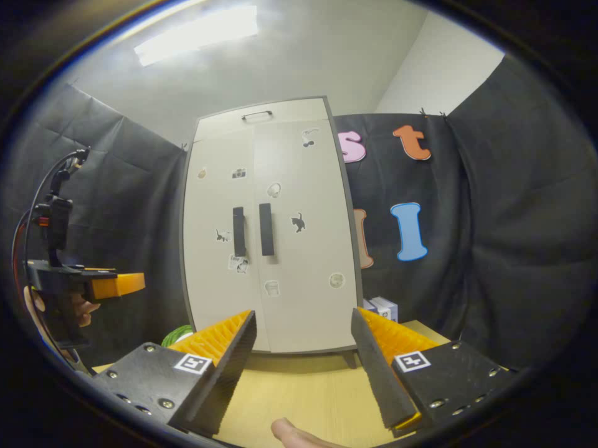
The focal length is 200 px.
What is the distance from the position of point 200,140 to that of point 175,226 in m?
0.48

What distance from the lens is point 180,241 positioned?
522mm

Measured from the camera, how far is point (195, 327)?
474 mm

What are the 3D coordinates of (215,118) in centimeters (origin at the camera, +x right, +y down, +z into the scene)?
(-33.4, -48.0, 64.5)

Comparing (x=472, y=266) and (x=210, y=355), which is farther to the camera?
(x=472, y=266)

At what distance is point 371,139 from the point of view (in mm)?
970

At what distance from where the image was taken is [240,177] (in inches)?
22.22

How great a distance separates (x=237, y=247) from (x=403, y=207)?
0.78 metres

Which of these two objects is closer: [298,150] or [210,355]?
[210,355]

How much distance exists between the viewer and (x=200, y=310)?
1.611 feet

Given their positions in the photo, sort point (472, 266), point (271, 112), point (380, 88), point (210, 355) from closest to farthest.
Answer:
point (210, 355) → point (271, 112) → point (472, 266) → point (380, 88)

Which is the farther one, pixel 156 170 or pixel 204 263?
pixel 156 170

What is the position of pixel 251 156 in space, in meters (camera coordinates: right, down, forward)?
(-0.147, -0.239, 0.578)

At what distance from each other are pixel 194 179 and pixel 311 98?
560 millimetres

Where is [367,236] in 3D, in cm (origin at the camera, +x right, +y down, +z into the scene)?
(32.4, 6.4, 89.9)

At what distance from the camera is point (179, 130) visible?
6.146 ft

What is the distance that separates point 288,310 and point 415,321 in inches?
29.81

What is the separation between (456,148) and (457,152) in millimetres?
36

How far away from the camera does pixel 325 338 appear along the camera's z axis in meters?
0.45

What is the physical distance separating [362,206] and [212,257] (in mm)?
712

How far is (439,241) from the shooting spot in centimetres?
80.4

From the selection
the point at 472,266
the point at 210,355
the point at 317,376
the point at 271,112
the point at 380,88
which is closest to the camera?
the point at 210,355

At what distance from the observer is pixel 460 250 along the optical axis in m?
0.77
